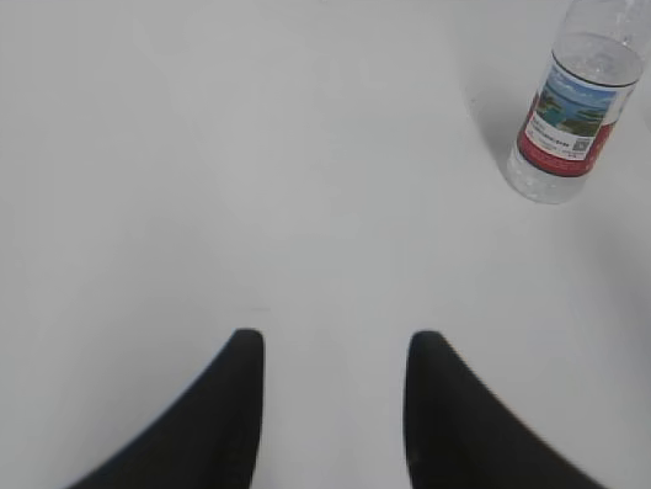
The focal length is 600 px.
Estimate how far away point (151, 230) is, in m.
0.446
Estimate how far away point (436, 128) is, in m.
0.551
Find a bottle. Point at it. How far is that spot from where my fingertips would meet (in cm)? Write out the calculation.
Where the fingertips would meet: pixel (343, 377), depth ≈ 12.0 cm
Bottle: pixel (583, 78), depth ≈ 41.0 cm
Ahead = object depth − fingertip depth = 41.0 − 12.0 = 29.0 cm
Right of the fingertips ≈ 16.8 cm
Down from the fingertips ≈ -11.6 cm
Total distance = √(ahead² + right² + down²) = √(29.0² + 16.8² + (-11.6)²) = 35.5 cm
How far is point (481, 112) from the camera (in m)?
0.571
